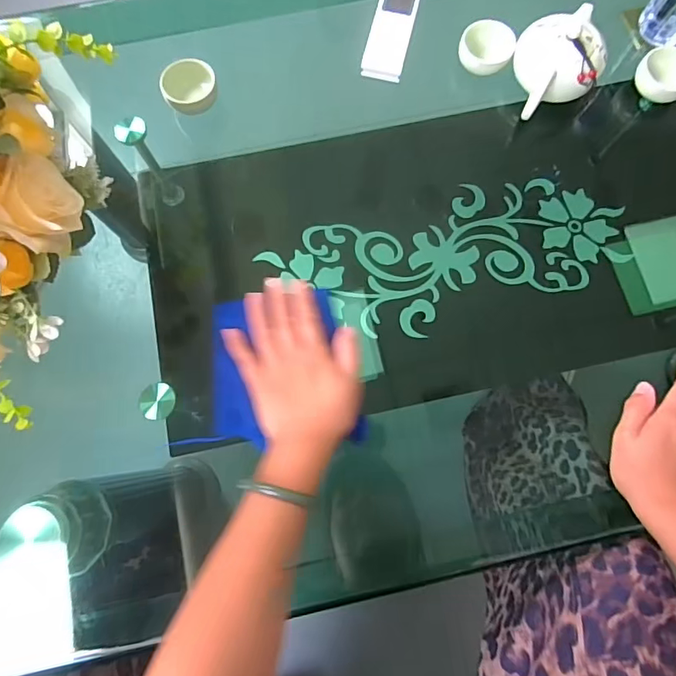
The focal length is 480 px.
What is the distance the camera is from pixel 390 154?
841 mm

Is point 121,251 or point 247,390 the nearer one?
point 247,390

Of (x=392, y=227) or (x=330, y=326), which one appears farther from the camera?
(x=392, y=227)

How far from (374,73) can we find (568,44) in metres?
0.20

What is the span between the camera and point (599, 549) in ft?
1.45

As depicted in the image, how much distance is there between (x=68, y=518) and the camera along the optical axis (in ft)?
1.46

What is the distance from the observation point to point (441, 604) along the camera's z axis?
78.2cm

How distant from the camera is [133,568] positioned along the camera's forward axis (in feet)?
2.22

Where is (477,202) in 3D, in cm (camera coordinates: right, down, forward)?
(19.7, -19.5, 66.5)

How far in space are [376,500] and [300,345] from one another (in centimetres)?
53.3

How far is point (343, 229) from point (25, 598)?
4.570 ft

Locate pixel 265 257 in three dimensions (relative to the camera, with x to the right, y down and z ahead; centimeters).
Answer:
(-9.9, -11.4, 64.7)

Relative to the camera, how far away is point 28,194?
0.32 meters

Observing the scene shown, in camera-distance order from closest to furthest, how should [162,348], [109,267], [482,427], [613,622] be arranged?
[613,622]
[162,348]
[482,427]
[109,267]

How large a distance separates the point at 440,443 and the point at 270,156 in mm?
599

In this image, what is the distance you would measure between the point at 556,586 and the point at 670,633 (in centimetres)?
8.5

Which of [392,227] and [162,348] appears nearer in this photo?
[162,348]

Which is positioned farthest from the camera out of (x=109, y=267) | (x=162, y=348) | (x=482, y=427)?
(x=109, y=267)

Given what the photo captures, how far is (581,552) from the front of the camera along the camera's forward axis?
1.493ft

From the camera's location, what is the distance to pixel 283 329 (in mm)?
436

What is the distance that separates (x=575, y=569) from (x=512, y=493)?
165 millimetres

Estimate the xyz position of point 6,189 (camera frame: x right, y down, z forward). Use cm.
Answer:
(-22.4, -10.2, 31.5)

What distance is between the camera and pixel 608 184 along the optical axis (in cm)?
81.6
